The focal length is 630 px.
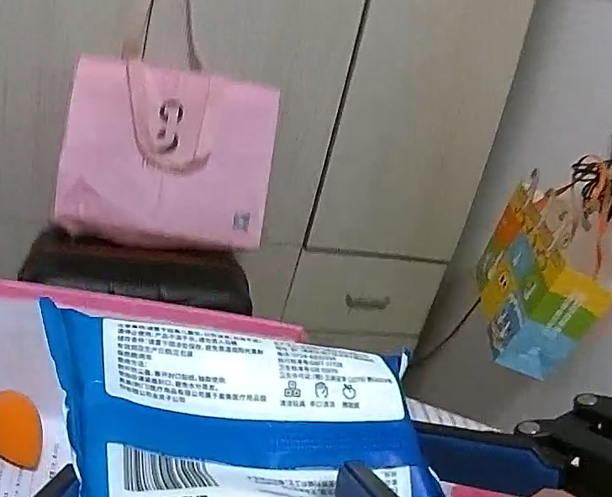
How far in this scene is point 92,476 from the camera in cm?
12.8

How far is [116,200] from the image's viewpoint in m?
0.884

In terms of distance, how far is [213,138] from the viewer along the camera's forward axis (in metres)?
0.930

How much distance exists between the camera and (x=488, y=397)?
1167 millimetres

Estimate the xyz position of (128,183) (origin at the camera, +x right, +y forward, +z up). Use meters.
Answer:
(-0.255, 0.889, 0.098)

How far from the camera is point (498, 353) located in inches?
36.90

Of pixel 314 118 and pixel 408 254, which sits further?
pixel 408 254

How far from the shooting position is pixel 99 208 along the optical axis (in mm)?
874

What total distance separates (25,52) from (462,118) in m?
0.794

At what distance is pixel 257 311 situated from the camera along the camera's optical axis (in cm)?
123.9

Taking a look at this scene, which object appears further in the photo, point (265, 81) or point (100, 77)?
point (265, 81)

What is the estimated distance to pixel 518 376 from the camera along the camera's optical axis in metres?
1.088

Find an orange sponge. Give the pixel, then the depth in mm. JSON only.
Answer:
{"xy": [9, 430], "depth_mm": 349}

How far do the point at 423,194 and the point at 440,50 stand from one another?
28.8 cm

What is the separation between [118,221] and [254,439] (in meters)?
0.787

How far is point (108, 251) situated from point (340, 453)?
832mm

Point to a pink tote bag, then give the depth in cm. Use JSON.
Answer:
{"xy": [167, 165], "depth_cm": 90.9}

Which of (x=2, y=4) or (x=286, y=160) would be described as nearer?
(x=2, y=4)

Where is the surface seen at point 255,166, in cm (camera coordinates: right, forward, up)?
(-7.4, 95.2, 12.5)

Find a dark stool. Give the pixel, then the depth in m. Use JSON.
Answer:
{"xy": [134, 270], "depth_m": 0.908}
